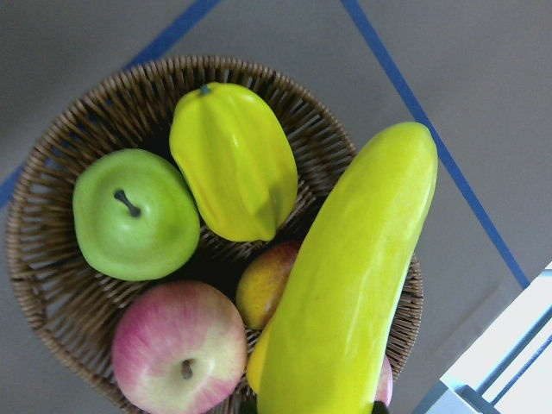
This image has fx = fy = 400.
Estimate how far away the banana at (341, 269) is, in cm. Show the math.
Real size: about 4.8 cm
Endpoints: (296, 256), (403, 287)
Size in the image = sqrt((403 - 296)^2 + (287 - 256)^2) = 111 px
Distance from the camera = focal length * real size / size in the image = 400 * 4.8 / 111 = 17.3 cm
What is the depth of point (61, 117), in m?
0.211
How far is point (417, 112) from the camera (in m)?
0.326
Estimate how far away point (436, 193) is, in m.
0.352
